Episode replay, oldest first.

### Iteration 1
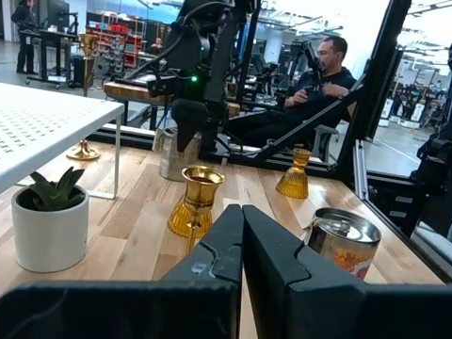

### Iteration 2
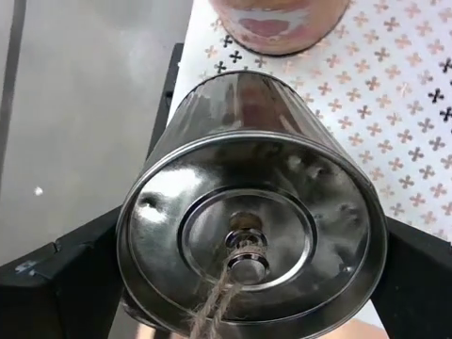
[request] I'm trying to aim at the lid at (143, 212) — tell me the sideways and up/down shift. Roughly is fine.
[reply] Left by 0.03 m, up by 0.02 m
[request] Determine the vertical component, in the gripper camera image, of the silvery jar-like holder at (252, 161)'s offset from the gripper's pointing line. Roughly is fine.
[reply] Up by 0.03 m

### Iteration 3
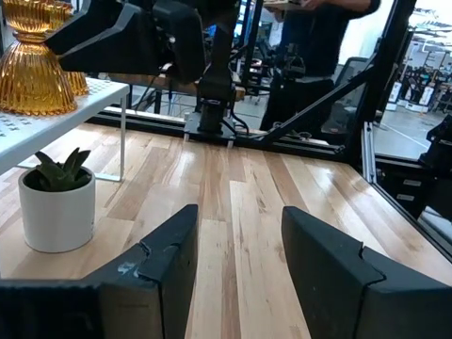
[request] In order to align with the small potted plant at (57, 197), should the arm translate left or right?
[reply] Left
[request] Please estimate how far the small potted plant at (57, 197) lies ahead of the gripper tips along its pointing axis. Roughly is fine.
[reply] 0.19 m
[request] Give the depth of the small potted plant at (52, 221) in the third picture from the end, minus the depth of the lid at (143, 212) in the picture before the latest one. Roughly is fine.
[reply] 0.23 m
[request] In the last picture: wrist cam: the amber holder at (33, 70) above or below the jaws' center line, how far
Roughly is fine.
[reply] Up by 0.05 m
